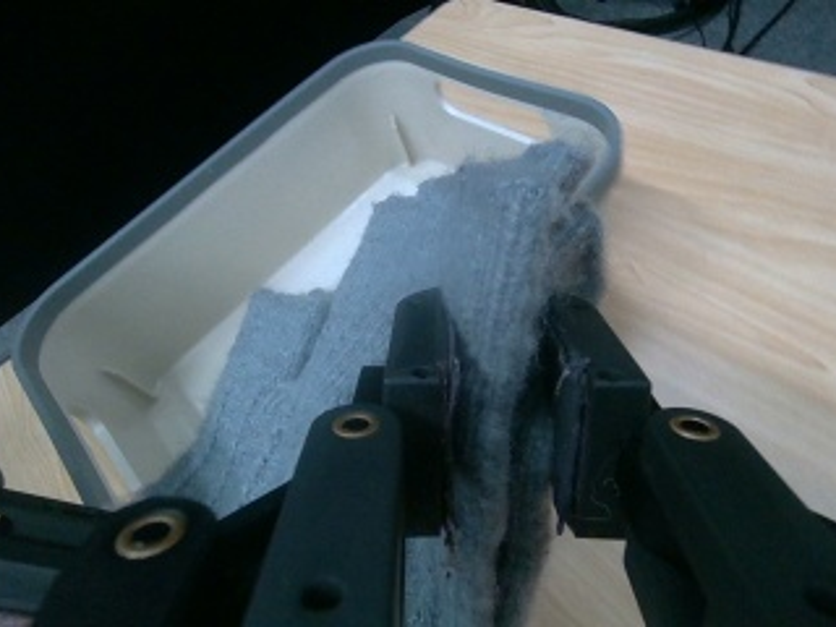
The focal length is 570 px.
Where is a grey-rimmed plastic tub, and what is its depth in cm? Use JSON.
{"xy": [401, 111], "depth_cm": 36.3}
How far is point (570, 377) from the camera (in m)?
0.080
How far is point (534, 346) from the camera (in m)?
0.092
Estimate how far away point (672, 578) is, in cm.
6.1
